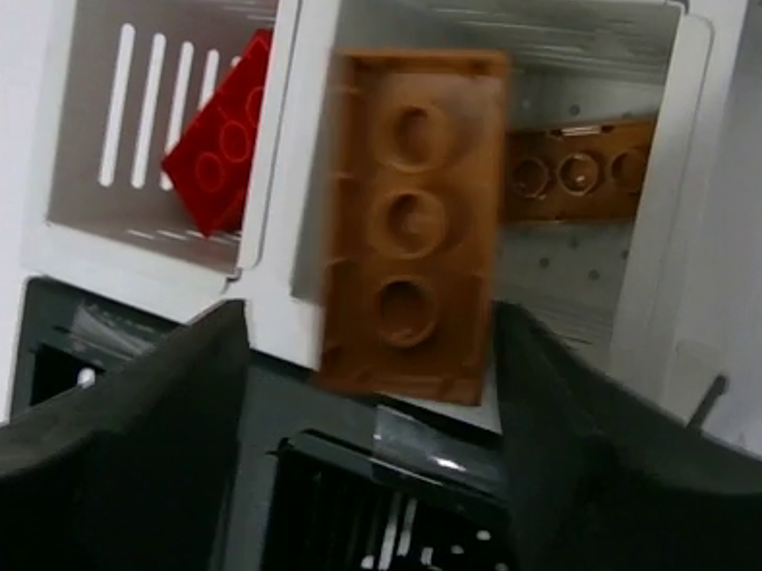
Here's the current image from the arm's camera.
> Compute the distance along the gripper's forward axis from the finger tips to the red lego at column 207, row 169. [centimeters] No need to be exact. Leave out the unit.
9
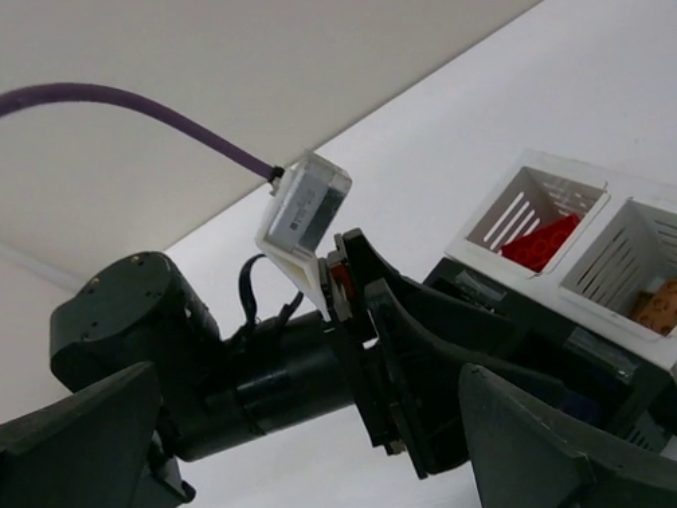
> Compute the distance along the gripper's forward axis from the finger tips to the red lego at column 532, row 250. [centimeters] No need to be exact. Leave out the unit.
23
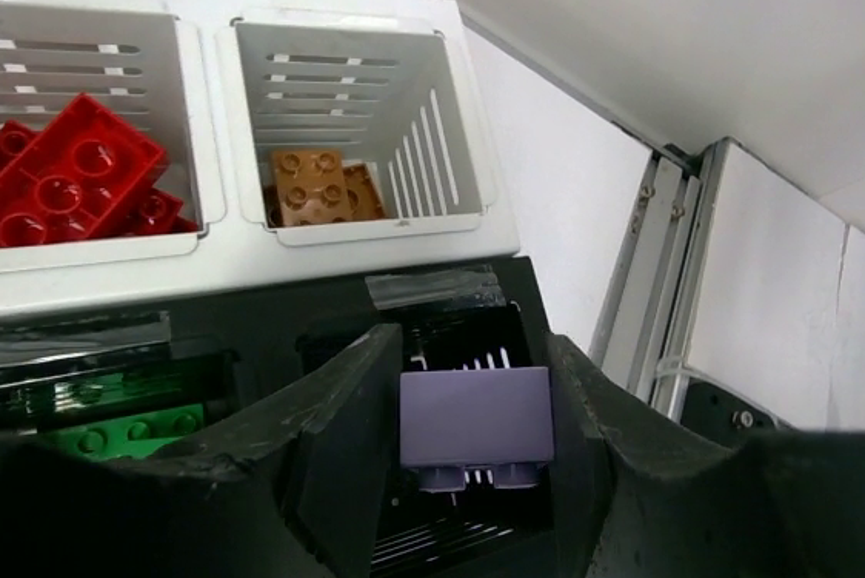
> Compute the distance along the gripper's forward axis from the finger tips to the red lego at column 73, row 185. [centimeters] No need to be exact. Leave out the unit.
7
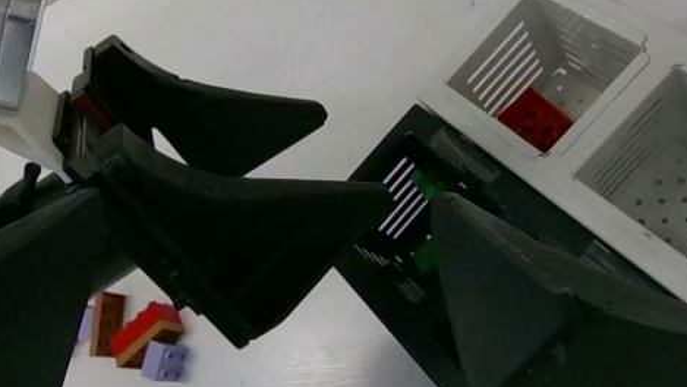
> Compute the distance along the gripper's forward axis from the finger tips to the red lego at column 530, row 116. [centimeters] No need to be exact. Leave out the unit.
18
